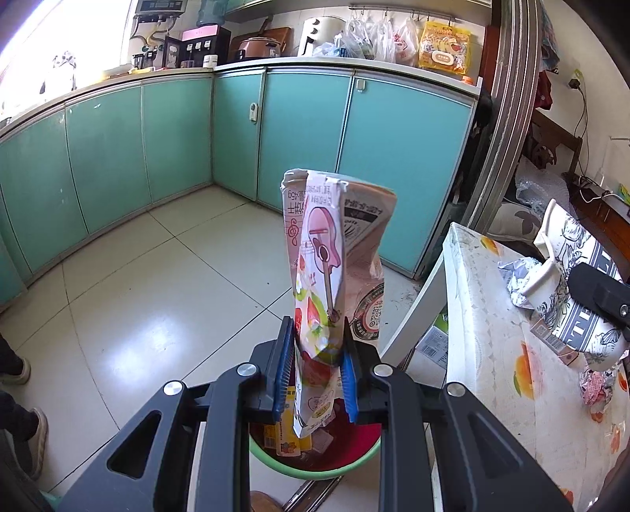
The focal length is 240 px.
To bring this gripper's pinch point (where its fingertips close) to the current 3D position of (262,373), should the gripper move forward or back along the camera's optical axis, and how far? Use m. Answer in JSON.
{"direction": "back", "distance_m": 0.054}

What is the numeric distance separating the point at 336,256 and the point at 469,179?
0.859 metres

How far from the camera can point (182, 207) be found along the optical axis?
1133 mm

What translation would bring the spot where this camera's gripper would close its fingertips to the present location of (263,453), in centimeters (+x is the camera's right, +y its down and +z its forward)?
(-6.6, 20.5, 10.4)

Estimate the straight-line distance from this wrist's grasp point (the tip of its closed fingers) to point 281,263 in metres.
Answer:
0.788

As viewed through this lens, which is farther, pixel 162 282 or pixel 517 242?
pixel 162 282

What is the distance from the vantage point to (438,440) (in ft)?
0.170

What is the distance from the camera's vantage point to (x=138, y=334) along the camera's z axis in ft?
1.857

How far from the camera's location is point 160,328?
23.75 inches

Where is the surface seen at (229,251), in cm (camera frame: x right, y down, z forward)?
(-34.0, -5.3, 91.7)

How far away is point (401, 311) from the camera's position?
2.625 feet

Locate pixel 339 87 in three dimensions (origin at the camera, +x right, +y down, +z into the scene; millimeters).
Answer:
(83, -628, 685)

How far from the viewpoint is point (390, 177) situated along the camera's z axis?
76.9cm

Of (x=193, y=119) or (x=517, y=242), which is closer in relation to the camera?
(x=517, y=242)

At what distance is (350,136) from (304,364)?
0.846m

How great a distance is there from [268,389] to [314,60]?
0.971m

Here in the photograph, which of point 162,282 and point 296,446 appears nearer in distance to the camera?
point 296,446

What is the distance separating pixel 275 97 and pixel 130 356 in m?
1.083

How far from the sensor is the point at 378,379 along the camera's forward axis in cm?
7.2

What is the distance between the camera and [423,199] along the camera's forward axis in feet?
2.421

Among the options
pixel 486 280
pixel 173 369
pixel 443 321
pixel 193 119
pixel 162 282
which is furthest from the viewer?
pixel 193 119

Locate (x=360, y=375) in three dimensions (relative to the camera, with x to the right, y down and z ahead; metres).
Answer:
(0.016, 0.038, 0.076)

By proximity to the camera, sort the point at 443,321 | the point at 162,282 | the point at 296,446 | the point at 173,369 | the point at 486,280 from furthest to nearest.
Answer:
the point at 162,282
the point at 443,321
the point at 173,369
the point at 296,446
the point at 486,280

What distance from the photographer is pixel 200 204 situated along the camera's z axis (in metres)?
1.177

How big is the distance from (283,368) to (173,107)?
1.344 m

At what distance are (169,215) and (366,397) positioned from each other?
1.294 meters

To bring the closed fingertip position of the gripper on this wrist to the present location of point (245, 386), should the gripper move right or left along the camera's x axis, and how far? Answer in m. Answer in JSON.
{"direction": "left", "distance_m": 0.022}
